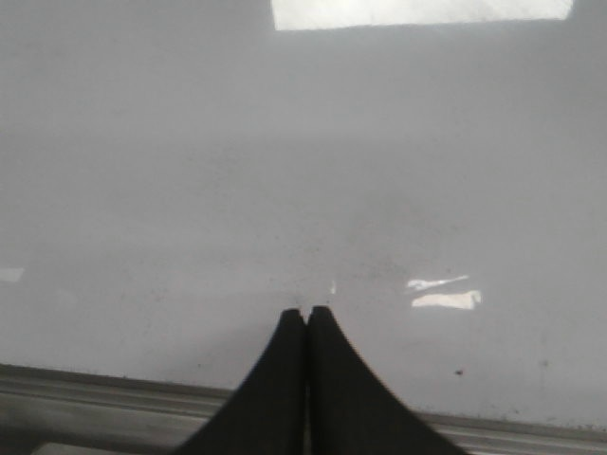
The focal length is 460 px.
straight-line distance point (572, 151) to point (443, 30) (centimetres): 5.2
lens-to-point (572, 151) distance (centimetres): 13.5
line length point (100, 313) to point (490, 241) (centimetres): 12.4
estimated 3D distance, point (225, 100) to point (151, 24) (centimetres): 3.7
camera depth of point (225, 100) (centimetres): 15.1
